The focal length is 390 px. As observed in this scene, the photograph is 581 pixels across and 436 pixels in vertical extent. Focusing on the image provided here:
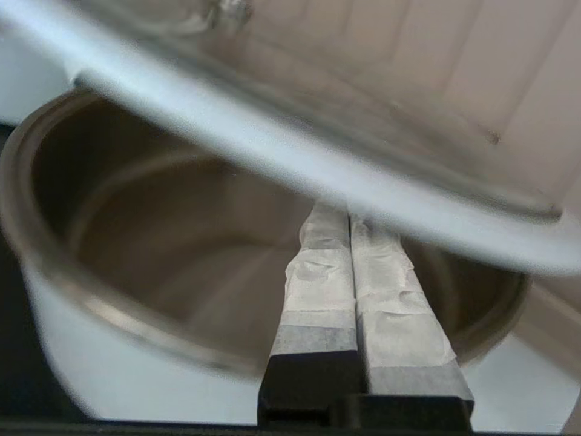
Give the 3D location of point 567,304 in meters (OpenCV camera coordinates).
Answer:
(0.258, 0.080, 0.341)

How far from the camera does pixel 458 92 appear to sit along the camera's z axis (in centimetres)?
38.6

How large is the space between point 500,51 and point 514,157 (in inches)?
3.93

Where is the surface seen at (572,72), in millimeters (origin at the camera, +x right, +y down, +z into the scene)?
(237, -122, 308)

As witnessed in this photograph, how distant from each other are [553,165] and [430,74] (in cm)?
15.6

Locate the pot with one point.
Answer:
[77,338]

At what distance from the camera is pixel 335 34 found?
1.581ft

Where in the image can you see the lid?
[350, 175]

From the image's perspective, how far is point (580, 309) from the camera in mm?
335

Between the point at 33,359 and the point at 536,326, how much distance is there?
38.0cm

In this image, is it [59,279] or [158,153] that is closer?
[59,279]

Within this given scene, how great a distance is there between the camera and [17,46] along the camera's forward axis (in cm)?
36.9

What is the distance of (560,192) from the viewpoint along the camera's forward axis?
33.1 cm

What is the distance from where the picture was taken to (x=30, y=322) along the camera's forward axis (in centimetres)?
24.0

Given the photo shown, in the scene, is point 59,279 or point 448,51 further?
point 448,51

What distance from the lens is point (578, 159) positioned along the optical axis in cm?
31.6

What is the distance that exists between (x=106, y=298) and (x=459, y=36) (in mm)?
390

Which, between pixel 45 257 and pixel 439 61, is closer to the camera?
pixel 45 257

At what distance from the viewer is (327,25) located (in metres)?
0.49
